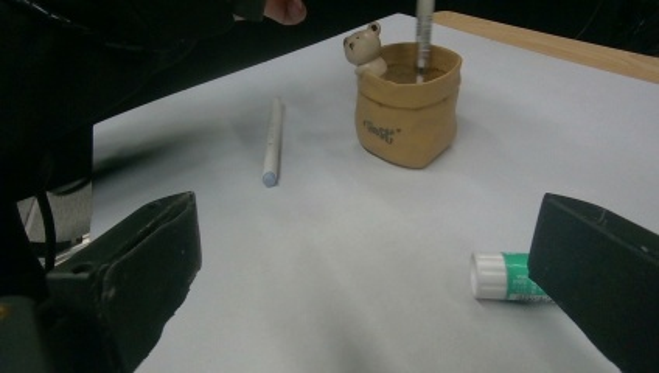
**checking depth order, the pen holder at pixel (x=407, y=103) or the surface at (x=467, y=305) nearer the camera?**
The surface at (x=467, y=305).

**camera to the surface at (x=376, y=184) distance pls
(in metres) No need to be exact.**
Approx. 0.27 metres.

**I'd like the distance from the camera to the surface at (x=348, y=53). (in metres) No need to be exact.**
Approx. 0.25 metres.

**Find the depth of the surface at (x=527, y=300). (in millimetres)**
Approx. 176 millimetres.

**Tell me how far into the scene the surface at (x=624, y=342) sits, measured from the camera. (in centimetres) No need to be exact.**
Approx. 7 centimetres.

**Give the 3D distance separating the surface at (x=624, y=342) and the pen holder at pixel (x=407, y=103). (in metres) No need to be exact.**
Approx. 0.19 metres.

